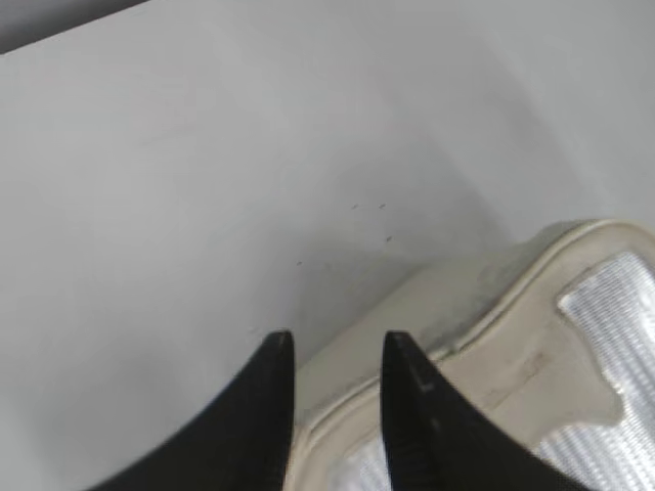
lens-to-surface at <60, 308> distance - 0.301 m
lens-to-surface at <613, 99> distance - 0.344 m
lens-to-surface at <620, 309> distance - 0.283 m
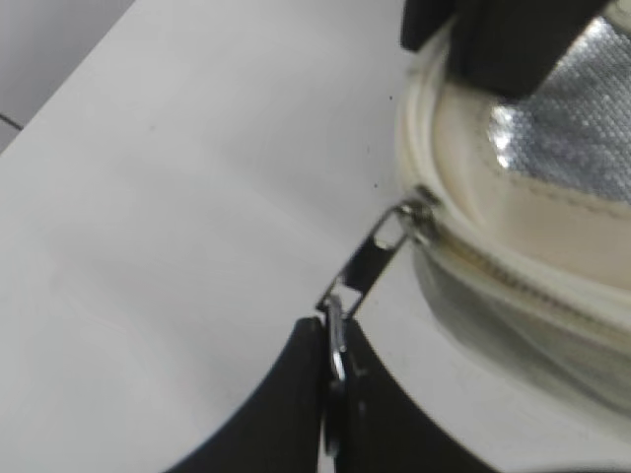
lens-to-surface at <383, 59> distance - 0.265 m
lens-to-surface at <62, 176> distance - 0.299 m
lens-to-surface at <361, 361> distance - 0.094 m
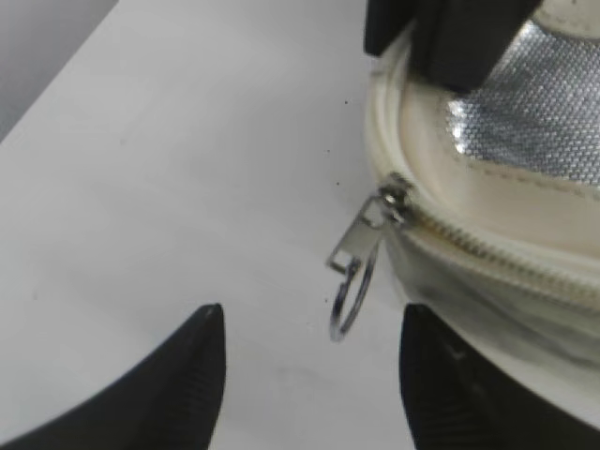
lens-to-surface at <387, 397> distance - 0.207 m
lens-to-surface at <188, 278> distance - 0.252 m
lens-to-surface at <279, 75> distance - 0.283 m
